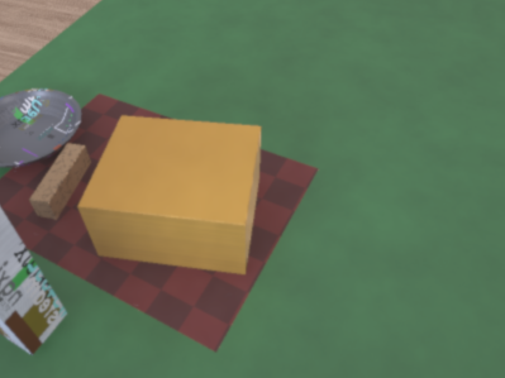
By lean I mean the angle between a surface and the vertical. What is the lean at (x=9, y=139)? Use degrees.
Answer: 90°
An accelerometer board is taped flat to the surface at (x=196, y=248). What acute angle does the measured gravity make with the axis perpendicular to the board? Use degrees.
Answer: 90°
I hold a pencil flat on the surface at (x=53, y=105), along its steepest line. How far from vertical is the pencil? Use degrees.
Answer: 46°
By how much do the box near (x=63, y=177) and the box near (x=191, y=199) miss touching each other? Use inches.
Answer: 1.9in
